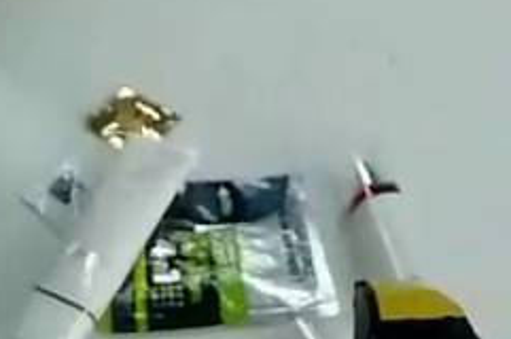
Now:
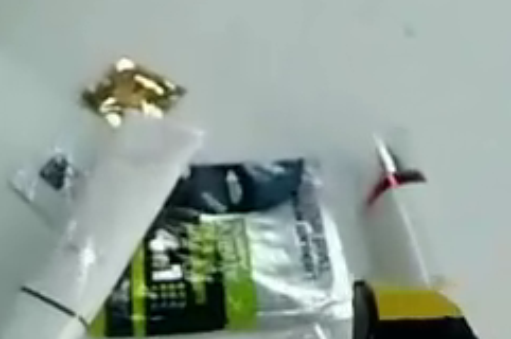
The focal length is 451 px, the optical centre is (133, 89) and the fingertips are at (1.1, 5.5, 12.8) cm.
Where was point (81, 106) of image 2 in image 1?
[85, 130]
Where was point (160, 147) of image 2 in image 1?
[158, 166]
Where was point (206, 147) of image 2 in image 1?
[200, 166]
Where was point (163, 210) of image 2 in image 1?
[162, 221]
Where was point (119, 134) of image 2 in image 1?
[122, 155]
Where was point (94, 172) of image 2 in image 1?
[99, 188]
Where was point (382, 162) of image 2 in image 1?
[359, 176]
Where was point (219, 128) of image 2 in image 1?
[211, 148]
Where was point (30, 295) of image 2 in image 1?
[44, 294]
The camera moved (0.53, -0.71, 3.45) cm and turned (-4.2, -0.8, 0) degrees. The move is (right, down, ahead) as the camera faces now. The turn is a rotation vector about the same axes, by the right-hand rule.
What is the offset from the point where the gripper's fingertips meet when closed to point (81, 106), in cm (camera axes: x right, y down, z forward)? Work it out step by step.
Match in image 1: (85, 130)
Lens distortion: too large to triangulate
Depth by eye ≈ 34.7 cm
Right of the camera = (x - centre x) · depth / focal length = (81 - 133) · 34.7 / 451 = -4.0 cm
Down from the camera = (y - centre y) · depth / focal length = (106 - 89) · 34.7 / 451 = 1.3 cm
Offset = (right, down, depth) - fingertips = (-4.0, 1.3, 34.7) - (1.1, 5.5, 12.8) = (-5.1, -4.2, 21.9) cm
Would closing now pinch that exact spot? no
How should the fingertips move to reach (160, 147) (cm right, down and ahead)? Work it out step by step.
Match in image 1: (158, 166)
Lens distortion: small
Without the rotation = (158, 166) rotated by (4.2, 0.8, 0) degrees = (164, 132)
Parallax in y = 132 - 147 = -15 px
Pixels from centre = 132 - 89 = 43 px
Depth = (focal length · move down - pixels from centre · move ahead) / parallax = (451 · (-0.71) - 43 · 3.45) / (-15) = (-320.21 - 148.35) / (-15) = -468.56 / (-15) = 31.2 cm
Right of the camera = (x - centre x) · depth / focal length = (160 - 133) · 31.2 / 451 = 1.9 cm
Down from the camera = (y - centre y) · depth / focal length = (147 - 89) · 31.2 / 451 = 4.0 cm
Offset = (right, down, depth) - fingertips = (1.9, 4.0, 31.2) - (1.1, 5.5, 12.8) = (0.8, -1.5, 18.4) cm
Would closing now pinch that exact spot? no
